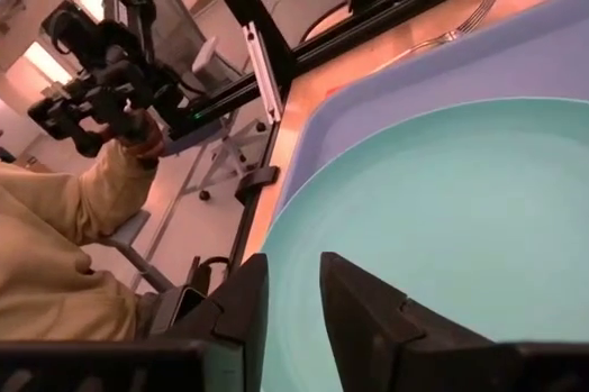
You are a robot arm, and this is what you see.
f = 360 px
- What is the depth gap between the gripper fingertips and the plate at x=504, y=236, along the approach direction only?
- Roughly 95 mm ahead of the tips.
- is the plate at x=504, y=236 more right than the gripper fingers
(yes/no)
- Yes
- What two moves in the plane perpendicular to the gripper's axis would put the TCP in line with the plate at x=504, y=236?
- It's 134 mm to the right and 36 mm down.
